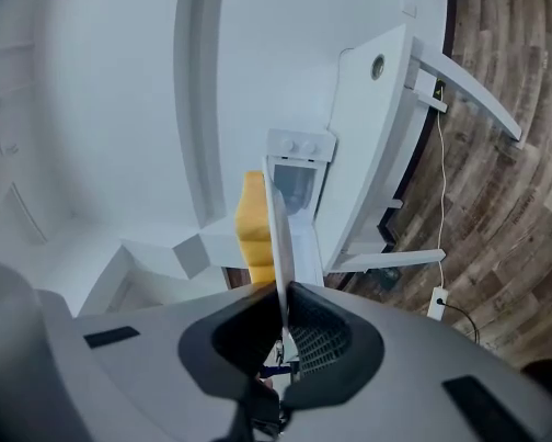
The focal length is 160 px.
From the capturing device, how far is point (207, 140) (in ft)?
2.87

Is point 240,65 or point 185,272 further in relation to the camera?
point 185,272

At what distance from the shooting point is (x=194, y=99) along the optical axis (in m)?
0.71

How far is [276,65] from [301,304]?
93.7cm

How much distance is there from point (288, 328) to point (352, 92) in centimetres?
61.0

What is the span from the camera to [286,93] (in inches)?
27.01

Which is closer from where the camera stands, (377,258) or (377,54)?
(377,54)

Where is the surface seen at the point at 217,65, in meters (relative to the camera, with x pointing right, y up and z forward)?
(-0.317, 0.759, 0.598)

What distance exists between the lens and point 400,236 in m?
1.07

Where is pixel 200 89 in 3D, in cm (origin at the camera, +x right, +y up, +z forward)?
(-41.7, 67.4, 68.0)

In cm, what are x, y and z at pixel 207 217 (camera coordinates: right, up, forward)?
(-51.8, 1.7, 122.4)

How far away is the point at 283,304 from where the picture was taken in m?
0.11

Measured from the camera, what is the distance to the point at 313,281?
58.7cm

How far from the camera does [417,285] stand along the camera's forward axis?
0.86 metres

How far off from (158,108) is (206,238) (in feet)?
2.79

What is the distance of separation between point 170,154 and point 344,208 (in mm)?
893

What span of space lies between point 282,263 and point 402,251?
134.6 cm

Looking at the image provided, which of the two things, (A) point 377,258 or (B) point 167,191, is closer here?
(A) point 377,258

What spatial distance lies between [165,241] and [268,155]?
0.94 metres

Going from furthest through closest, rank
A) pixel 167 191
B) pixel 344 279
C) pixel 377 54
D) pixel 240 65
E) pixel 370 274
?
1. pixel 344 279
2. pixel 370 274
3. pixel 167 191
4. pixel 240 65
5. pixel 377 54

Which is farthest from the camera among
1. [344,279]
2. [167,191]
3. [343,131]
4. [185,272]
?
[344,279]

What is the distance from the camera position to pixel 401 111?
0.25 m

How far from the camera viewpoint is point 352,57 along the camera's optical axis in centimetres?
36.9
